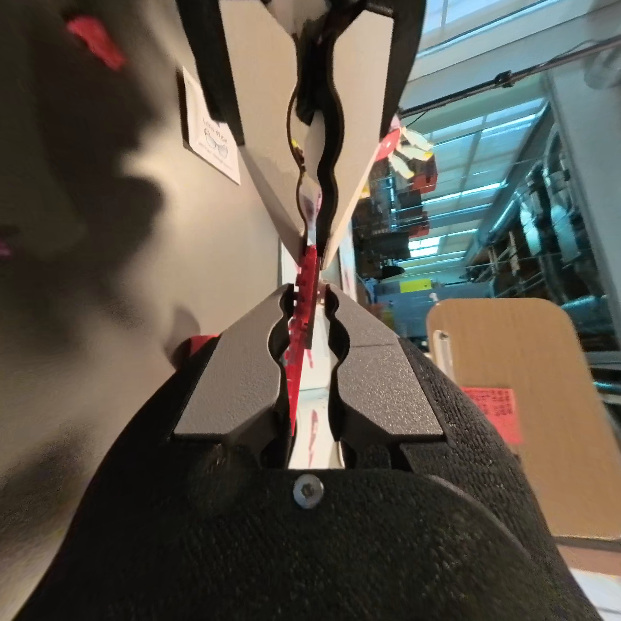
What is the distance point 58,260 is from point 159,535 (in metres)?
0.098

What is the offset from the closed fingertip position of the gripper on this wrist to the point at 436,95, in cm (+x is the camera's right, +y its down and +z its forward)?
(136.6, -231.4, 266.4)

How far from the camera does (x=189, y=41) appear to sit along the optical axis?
8.8 cm

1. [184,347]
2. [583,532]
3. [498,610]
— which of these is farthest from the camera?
[583,532]

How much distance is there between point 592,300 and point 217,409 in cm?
442.2

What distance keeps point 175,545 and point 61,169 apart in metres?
0.127

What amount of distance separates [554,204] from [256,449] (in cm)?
454.8

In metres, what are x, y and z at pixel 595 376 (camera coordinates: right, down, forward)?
(3.004, 0.699, 2.742)

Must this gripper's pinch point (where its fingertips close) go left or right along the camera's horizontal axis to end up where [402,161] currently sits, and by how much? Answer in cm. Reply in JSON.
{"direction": "right", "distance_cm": 10.7}

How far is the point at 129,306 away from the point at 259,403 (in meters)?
0.084

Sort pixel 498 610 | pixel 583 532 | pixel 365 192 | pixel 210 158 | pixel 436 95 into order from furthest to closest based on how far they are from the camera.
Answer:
pixel 436 95 → pixel 365 192 → pixel 583 532 → pixel 210 158 → pixel 498 610

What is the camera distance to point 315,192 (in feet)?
1.159

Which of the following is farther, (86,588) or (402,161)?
(402,161)

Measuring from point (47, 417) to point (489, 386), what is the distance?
1.654 feet

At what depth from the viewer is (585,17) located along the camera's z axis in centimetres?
241.6

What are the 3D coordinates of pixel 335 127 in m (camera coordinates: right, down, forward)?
(0.011, -0.079, 0.113)

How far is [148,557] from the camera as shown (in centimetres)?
4.2

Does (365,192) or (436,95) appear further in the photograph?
(436,95)

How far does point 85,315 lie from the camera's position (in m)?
0.099

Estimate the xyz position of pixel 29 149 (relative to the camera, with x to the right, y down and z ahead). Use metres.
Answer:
(-0.096, -0.055, 0.089)

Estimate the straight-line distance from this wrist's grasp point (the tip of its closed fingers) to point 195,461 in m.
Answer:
0.109

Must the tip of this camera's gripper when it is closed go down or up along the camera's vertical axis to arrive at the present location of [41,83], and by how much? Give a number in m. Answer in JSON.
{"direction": "up", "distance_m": 0.068}

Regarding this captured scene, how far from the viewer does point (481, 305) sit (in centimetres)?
46.3

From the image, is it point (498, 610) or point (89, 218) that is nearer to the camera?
point (498, 610)

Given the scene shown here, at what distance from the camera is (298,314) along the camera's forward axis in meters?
0.129

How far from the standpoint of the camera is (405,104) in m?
2.931

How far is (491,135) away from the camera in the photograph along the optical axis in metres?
3.824
